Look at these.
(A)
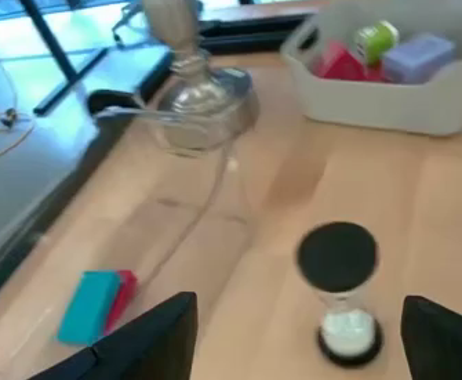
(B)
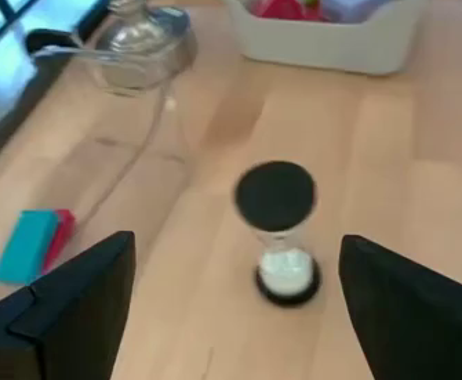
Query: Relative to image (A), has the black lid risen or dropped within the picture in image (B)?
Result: risen
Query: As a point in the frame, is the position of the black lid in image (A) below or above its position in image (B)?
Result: below
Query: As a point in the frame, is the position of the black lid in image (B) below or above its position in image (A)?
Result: above
